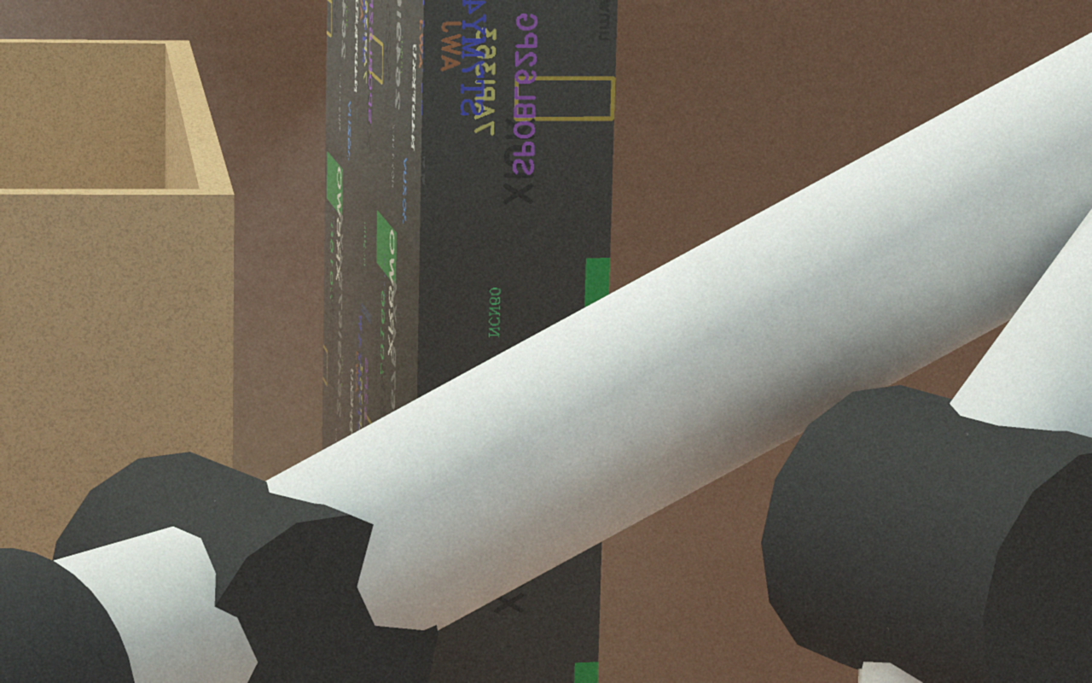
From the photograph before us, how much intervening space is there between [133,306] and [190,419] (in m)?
0.030

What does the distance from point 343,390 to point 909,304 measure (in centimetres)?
37.5

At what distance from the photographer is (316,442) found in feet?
4.834

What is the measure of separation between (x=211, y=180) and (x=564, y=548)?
0.551 feet

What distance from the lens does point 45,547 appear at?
30.92 inches

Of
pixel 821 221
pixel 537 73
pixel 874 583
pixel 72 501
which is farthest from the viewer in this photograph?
pixel 537 73

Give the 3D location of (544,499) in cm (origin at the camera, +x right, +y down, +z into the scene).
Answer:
(0.0, 3.1, 66.2)

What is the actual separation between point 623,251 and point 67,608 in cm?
136.7

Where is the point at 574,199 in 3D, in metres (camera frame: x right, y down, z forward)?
(0.007, -0.037, 0.866)

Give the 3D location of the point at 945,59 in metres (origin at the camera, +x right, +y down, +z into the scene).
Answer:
(0.348, -0.246, 2.920)

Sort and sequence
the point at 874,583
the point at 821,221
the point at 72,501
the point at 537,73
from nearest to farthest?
the point at 874,583 → the point at 821,221 → the point at 72,501 → the point at 537,73

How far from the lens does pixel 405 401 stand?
0.888 meters

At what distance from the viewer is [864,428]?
0.639 meters

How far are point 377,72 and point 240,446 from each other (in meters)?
0.552

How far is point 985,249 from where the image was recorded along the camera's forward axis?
0.660 meters

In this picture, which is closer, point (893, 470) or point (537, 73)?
point (893, 470)

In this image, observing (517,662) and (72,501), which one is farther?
(517,662)

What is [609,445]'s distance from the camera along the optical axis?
66.0 centimetres

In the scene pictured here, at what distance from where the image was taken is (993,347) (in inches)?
25.49

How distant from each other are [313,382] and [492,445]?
93.5 centimetres

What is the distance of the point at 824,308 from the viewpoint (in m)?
0.660

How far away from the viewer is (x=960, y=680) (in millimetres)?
611

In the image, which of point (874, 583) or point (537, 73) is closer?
point (874, 583)
